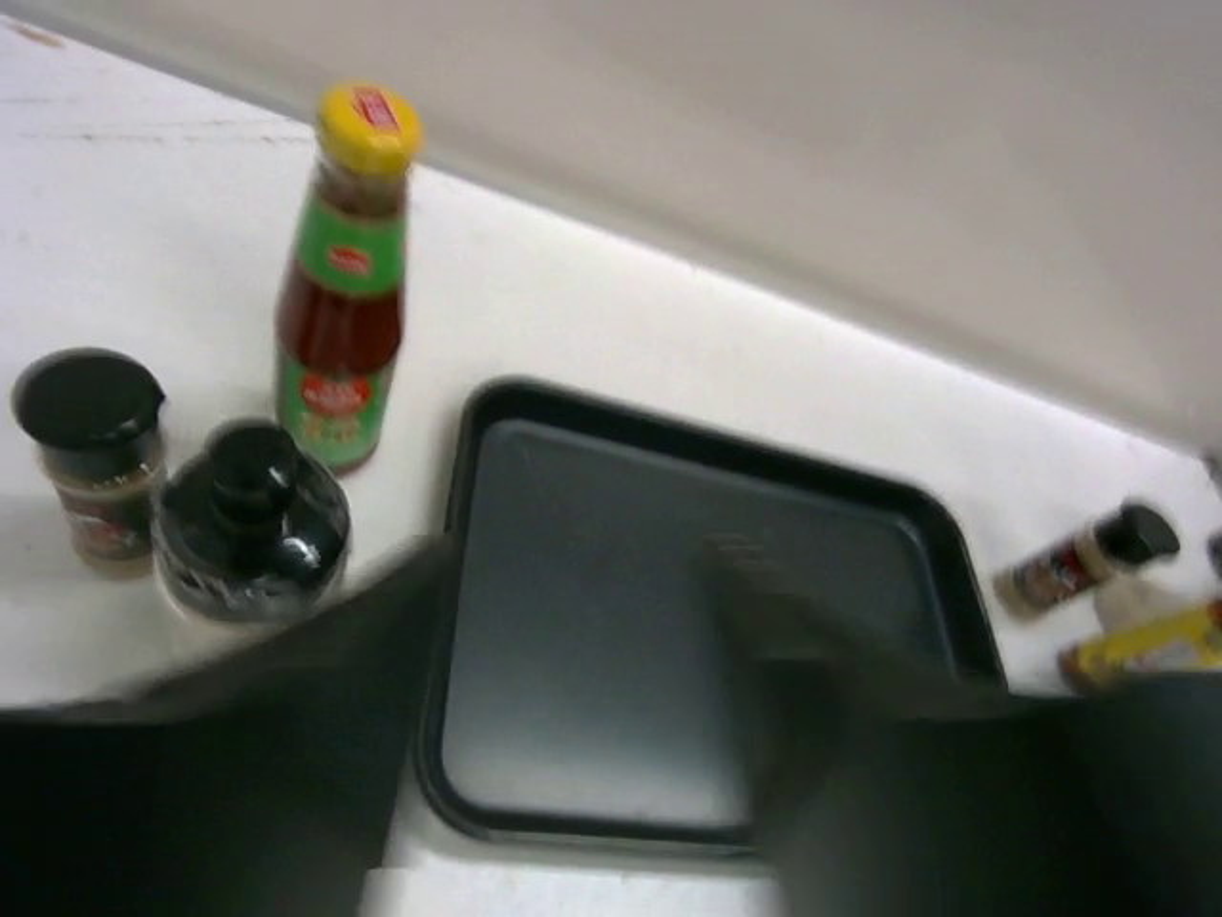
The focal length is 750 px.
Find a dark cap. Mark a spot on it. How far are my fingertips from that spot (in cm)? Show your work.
Where the fingertips would meet: pixel (573, 552), depth ≈ 14.9 cm
Dark cap: pixel (1135, 535), depth ≈ 43.5 cm
Ahead = object depth - fingertip depth = 43.5 - 14.9 = 28.6 cm
Right of the fingertips ≈ 32.3 cm
Down from the fingertips ≈ 2.3 cm
Total distance = √(ahead² + right² + down²) = √(28.6² + 32.3² + 2.3²) = 43.2 cm
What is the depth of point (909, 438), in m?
0.572
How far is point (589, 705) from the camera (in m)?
0.359
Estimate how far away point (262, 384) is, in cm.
38.6
